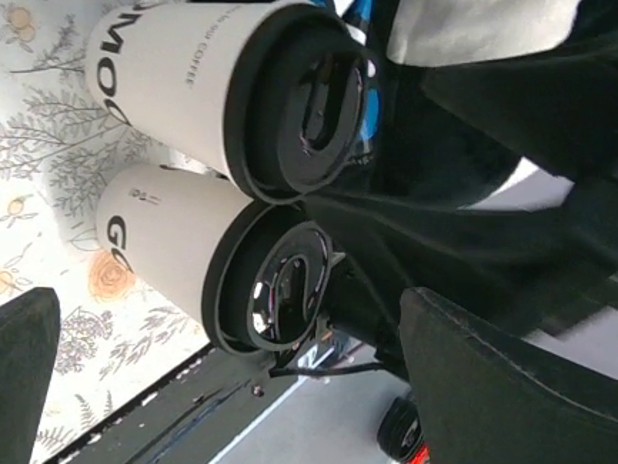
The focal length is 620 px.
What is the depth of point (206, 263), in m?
0.28
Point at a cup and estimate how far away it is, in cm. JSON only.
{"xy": [231, 79], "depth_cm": 24.6}
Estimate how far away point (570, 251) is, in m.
0.14
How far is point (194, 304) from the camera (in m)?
0.30
